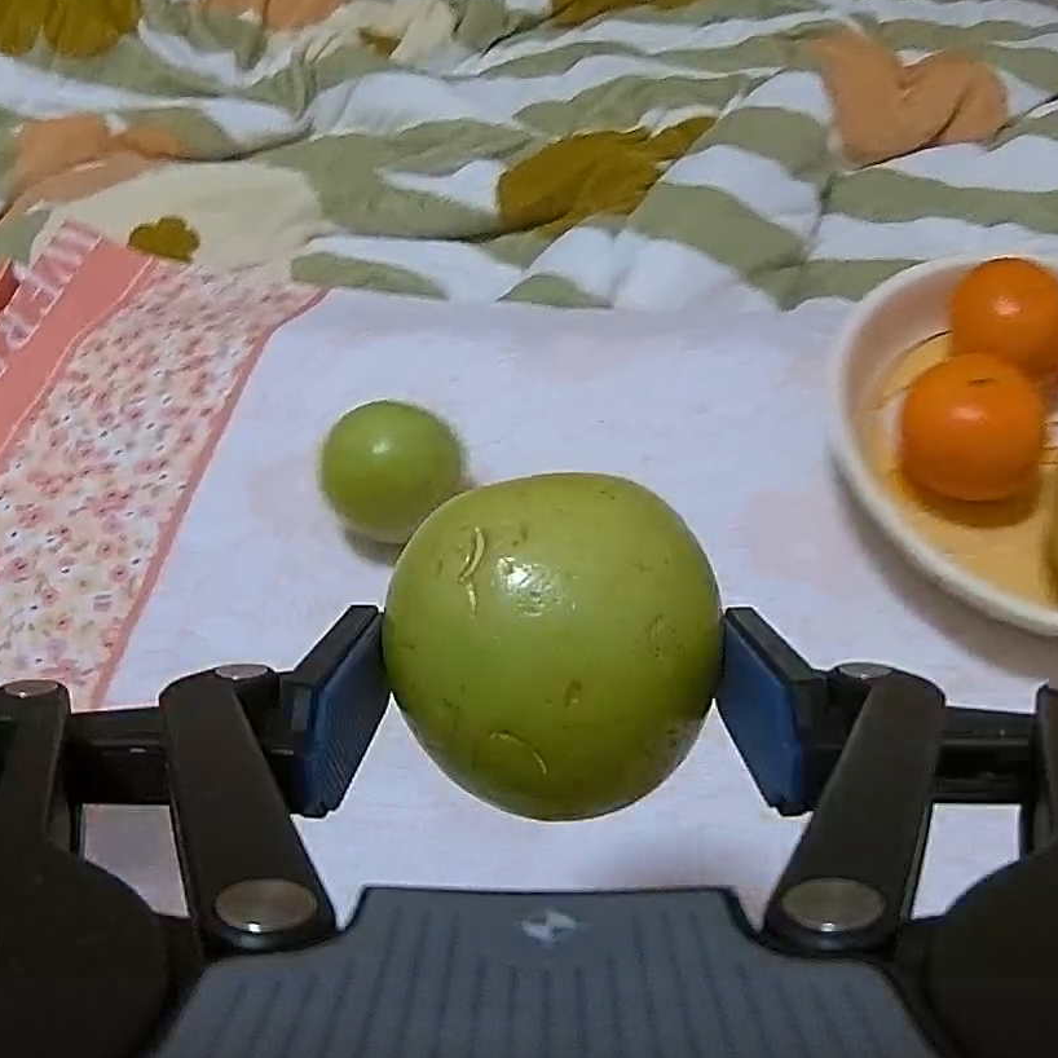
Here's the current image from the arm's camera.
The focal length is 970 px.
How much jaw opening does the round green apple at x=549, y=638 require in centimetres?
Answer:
4.5 centimetres
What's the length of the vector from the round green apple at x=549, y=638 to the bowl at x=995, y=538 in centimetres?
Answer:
27.5 centimetres
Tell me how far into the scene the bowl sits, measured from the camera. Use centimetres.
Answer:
33.3 centimetres
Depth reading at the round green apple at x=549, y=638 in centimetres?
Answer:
11.8 centimetres
